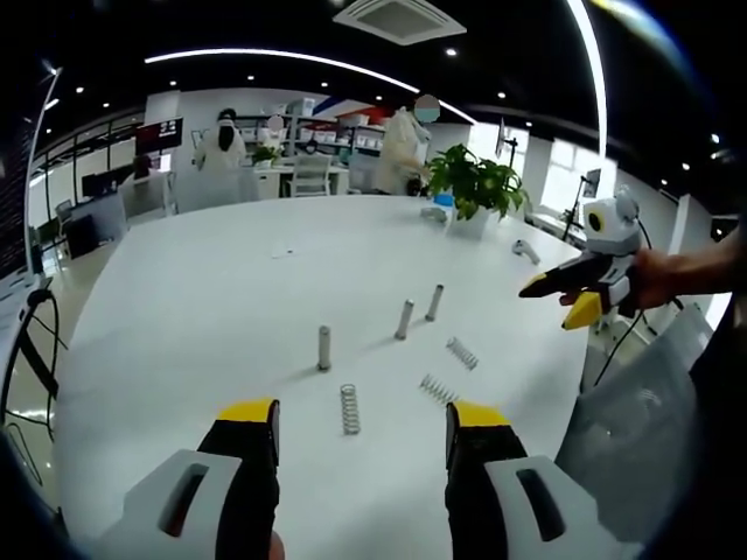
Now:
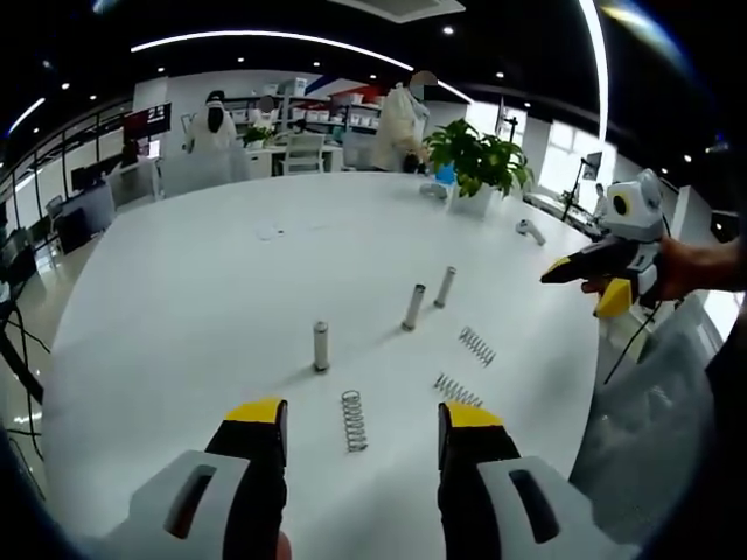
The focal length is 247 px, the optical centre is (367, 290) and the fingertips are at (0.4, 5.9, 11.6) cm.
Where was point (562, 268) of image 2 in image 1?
[539, 283]
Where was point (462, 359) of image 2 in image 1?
[448, 365]
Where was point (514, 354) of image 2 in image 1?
[501, 361]
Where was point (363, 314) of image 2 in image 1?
[361, 324]
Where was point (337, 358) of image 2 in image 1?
[338, 359]
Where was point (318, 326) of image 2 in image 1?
[322, 329]
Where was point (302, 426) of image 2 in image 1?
[303, 420]
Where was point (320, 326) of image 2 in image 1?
[323, 329]
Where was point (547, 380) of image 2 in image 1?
[534, 385]
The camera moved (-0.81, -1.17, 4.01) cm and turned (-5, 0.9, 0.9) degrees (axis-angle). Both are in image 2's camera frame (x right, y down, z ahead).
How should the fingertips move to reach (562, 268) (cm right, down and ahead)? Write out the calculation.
Match in image 1: (539, 283)
Lens distortion: too large to triangulate
Depth ≈ 22.6 cm
Right of the camera ≈ 23.2 cm
Down from the camera ≈ -2.6 cm
Offset = (right, down, depth) - fingertips = (23.2, -2.6, 22.6) - (0.4, 5.9, 11.6) = (22.8, -8.5, 11.0) cm
Between the fingers? no
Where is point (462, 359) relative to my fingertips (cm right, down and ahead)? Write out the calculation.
Match in image 1: (448, 365)
Lens distortion: small
Corrected for the turn = (448, 365) rotated by (5, -0.9, -0.9) degrees = (443, 340)
Parallax in x = 443 - 462 = -19 px
Pixels from centre = 443 - 367 = 76 px
Depth = (focal length × move right - pixels from centre × move ahead) / parallax = (247 × (-0.81) - 76 × 4.01) / (-19) = (-200.07 - 304.76) / (-19) = -504.83 / (-19) = 26.6 cm
Right of the camera ≈ 11.2 cm
Down from the camera ≈ 8.1 cm
Offset = (right, down, depth) - fingertips = (11.2, 8.1, 26.6) - (0.4, 5.9, 11.6) = (10.8, 2.2, 15.0) cm
Between the fingers? no
